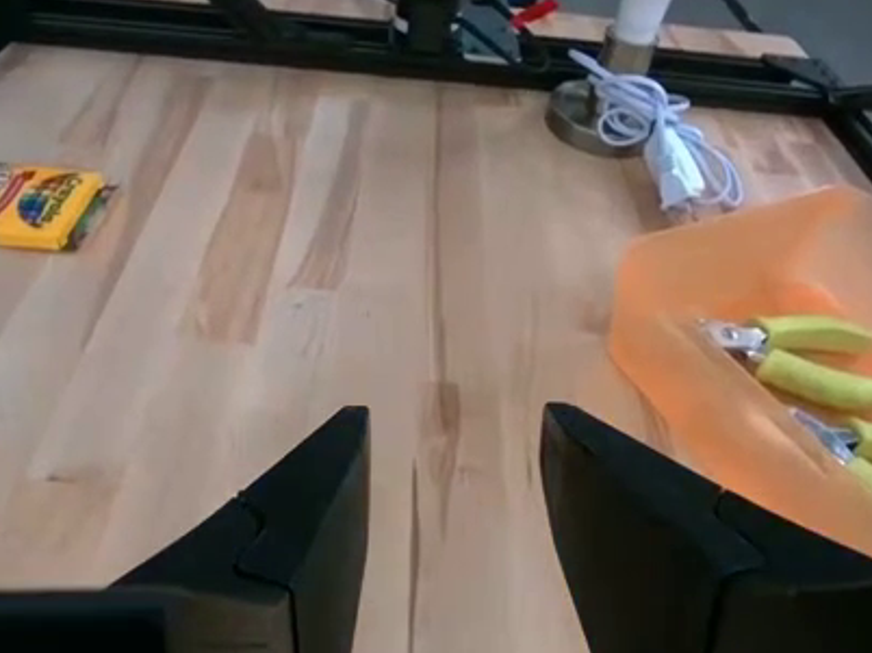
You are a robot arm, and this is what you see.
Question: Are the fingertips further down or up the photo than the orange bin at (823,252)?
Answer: The fingertips are further down in the photo.

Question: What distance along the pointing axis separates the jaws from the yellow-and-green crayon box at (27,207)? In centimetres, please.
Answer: Around 33.2 cm forward.

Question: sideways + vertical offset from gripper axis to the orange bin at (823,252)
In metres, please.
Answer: It's 0.250 m to the right and 0.059 m down in the gripper's frame.

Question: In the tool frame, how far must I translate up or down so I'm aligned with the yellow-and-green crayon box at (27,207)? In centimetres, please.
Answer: The gripper should go 3.2 cm down.

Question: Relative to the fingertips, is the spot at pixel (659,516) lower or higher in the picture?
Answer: In the picture, the spot at pixel (659,516) appears lower than the fingertips.

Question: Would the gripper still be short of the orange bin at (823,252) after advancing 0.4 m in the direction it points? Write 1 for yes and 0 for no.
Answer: 0

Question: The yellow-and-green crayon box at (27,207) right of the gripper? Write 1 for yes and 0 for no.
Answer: 0

